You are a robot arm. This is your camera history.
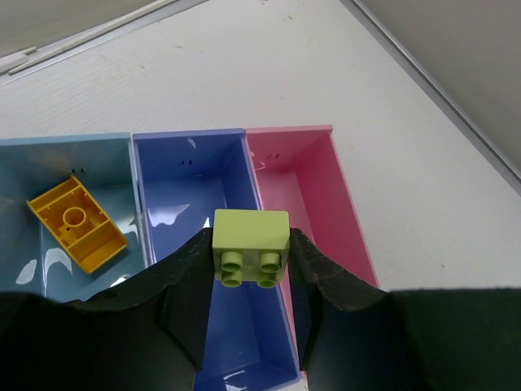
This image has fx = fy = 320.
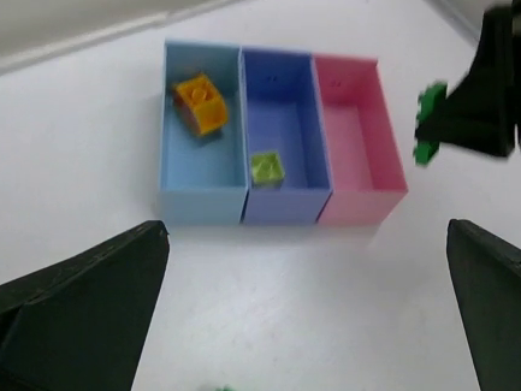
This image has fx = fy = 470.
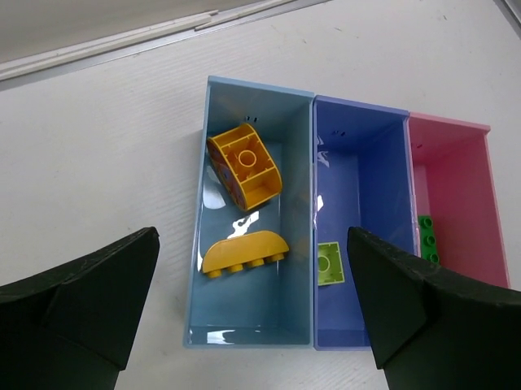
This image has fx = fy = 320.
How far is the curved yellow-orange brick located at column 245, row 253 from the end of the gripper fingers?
7.8 centimetres
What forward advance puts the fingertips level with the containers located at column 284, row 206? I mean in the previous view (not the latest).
17.2 centimetres
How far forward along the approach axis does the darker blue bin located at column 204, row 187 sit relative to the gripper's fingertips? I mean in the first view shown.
10.2 centimetres
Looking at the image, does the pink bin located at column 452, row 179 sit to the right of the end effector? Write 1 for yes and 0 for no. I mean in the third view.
1
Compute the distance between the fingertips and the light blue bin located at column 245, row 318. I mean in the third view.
12.0 centimetres
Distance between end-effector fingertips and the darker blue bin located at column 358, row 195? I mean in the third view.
17.1 centimetres
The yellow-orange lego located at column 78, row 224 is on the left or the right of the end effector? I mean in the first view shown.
Left
